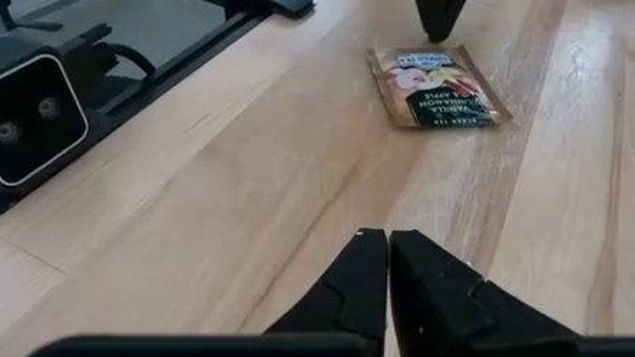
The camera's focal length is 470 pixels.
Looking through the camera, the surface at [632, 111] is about 26.2 cm away.
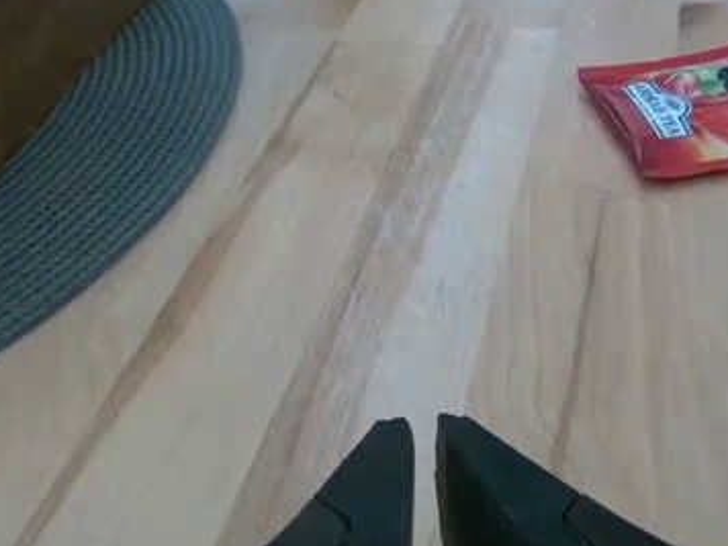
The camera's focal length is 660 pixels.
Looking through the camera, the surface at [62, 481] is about 15.7 cm away.
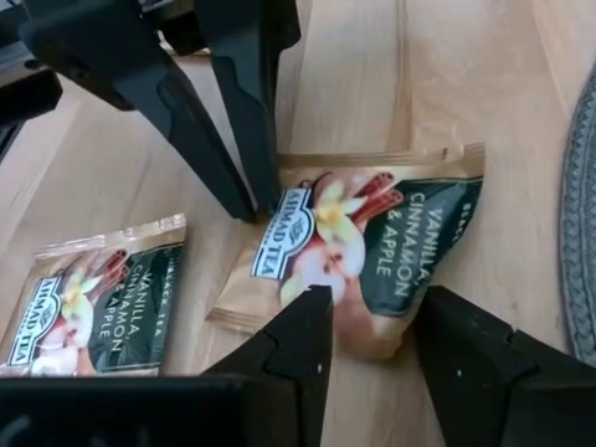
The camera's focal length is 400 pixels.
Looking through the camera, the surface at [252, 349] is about 6.9 cm away.
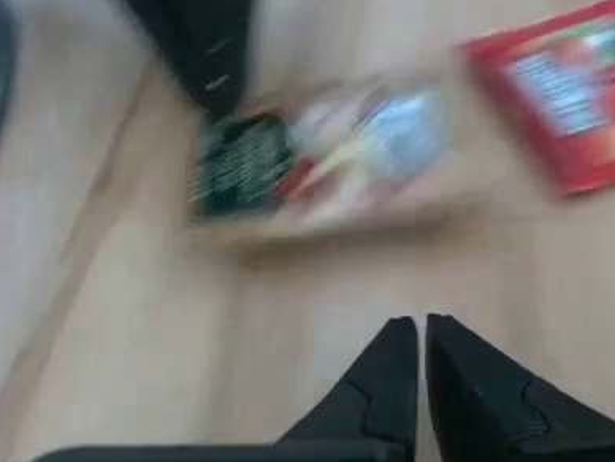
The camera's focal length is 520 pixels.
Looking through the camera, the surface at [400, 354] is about 8.3 cm away.
